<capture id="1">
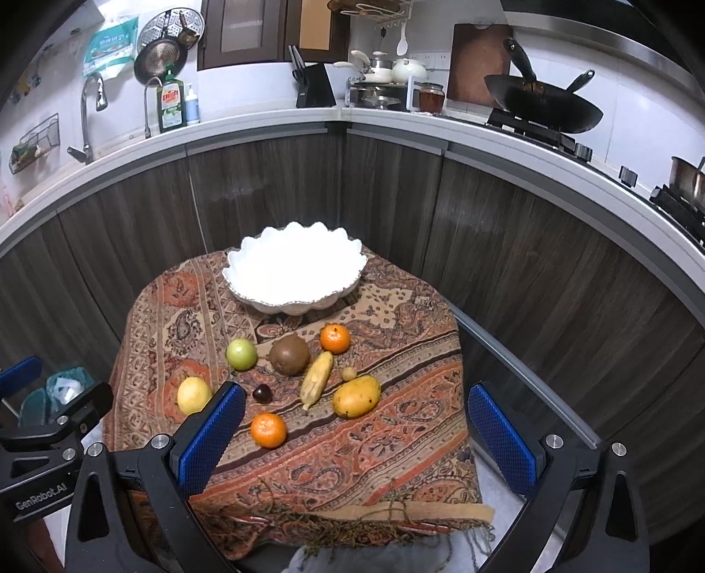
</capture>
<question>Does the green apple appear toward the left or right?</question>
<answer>left</answer>
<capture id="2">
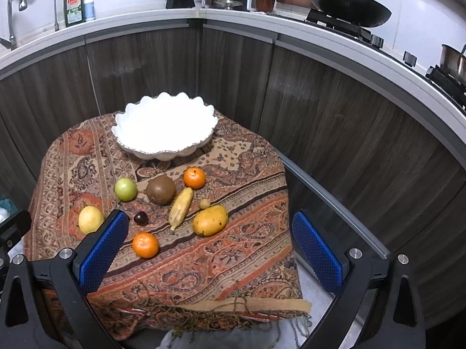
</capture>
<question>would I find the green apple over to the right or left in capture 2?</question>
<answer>left</answer>
